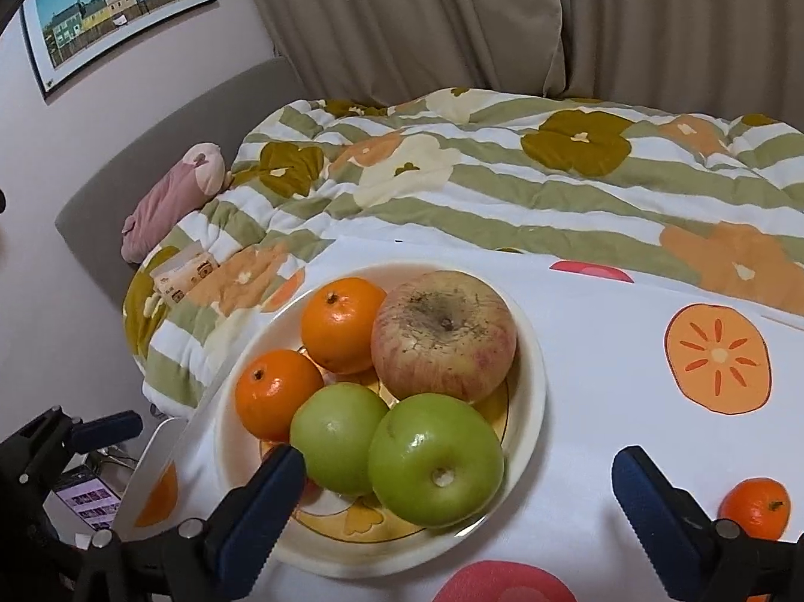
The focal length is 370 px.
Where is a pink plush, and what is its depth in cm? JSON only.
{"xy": [173, 200], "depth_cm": 71.1}
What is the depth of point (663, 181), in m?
0.549
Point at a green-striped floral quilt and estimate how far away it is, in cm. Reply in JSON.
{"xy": [574, 188], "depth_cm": 61.6}
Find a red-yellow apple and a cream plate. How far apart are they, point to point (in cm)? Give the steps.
Red-yellow apple: pixel (444, 336), depth: about 16.0 cm
Cream plate: pixel (529, 379), depth: about 17.4 cm
Gap in the image plane: about 4.5 cm
Depth gap = 17.4 - 16.0 = 1.4 cm
Distance = sqrt(gap in the image plane^2 + depth gap^2) = sqrt(4.5^2 + 1.4^2) = 4.7 cm
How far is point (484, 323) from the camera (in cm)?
16.5
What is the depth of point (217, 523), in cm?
6.5
